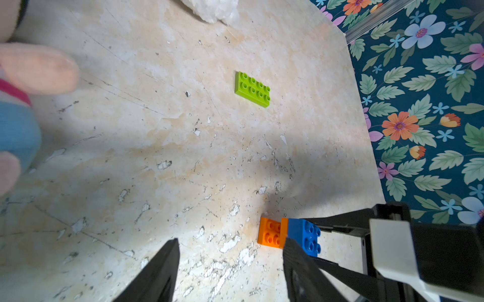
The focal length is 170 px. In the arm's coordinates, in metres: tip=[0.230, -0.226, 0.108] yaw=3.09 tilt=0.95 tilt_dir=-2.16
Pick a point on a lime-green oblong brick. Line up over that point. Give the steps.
Lime-green oblong brick: at (253, 88)
Going straight down, the gripper lands at: (178, 231)
Error right in the image ≈ 0.091 m
Error up in the image ≈ 0.184 m
Image right, in the arm's axes = (cos(yaw), sin(yaw)) = (cos(3.09), sin(3.09)) = (-0.999, 0.052)
Image up, in the arm's axes = (-sin(yaw), cos(yaw)) = (-0.052, -0.999)
Move = error right * image right + error up * image up = 0.091 * (-0.999, 0.052) + 0.184 * (-0.052, -0.999) = (-0.100, -0.179) m
Target = tip + move = (0.230, -0.226) + (-0.100, -0.179) = (0.130, -0.405) m
Distance to move = sqrt((-0.100)^2 + (-0.179)^2) = 0.205 m
Lined up to begin with (within 0.02 m)? 0.205 >= 0.02, so no
